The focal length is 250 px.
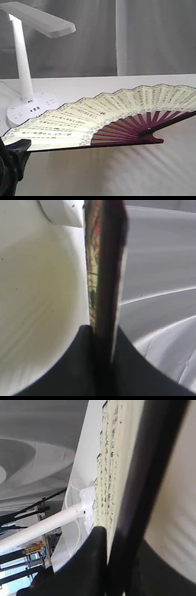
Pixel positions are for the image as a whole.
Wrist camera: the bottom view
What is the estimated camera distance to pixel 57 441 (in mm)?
1932

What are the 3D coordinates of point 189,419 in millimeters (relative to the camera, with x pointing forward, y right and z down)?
(247, 95, -81)

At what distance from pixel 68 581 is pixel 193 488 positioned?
23.2cm

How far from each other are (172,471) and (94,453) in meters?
0.271

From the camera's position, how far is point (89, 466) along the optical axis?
59.9 cm

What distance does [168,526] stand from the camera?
336 mm

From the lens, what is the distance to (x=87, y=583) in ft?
0.225

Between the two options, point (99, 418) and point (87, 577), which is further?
point (99, 418)

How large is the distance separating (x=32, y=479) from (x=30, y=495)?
38.4cm

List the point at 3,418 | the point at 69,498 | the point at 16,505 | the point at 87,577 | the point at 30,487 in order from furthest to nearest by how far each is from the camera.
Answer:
the point at 16,505, the point at 30,487, the point at 3,418, the point at 69,498, the point at 87,577

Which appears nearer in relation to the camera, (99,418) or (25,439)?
(99,418)

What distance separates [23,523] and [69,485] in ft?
6.622

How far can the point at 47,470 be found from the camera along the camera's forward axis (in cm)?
243.2

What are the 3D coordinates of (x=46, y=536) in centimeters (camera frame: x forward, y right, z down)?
(286.3, -57.1, 43.4)

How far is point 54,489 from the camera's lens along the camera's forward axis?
2881mm

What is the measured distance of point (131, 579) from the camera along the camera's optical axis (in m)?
0.073

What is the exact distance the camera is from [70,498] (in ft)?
2.893
